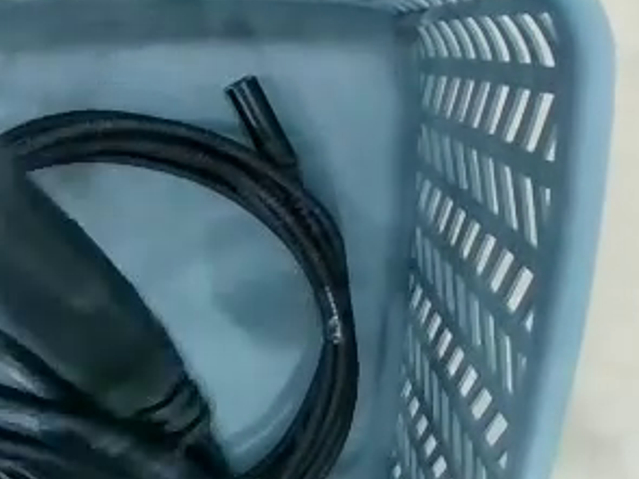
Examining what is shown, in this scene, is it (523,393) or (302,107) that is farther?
(302,107)

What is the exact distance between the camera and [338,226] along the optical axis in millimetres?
272

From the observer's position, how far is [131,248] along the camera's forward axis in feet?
0.886

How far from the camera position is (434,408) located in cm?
23.6

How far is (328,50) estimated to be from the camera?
255mm

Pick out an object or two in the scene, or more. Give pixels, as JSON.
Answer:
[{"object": "thick black plug", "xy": [57, 302]}]

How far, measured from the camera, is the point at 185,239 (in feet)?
0.888

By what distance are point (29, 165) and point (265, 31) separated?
3.54 inches

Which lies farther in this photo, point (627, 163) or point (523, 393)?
point (627, 163)

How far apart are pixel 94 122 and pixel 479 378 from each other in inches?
5.69

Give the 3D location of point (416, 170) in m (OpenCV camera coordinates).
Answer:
(0.034, -0.024, 0.266)

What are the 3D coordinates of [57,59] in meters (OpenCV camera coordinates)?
(-0.086, -0.062, 0.247)

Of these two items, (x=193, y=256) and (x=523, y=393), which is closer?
(x=523, y=393)

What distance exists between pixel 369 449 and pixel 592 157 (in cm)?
18.5

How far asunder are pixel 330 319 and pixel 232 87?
8.5 centimetres

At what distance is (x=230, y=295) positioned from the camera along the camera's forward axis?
0.912 feet

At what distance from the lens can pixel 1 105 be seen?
250 mm

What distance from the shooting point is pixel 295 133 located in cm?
26.2
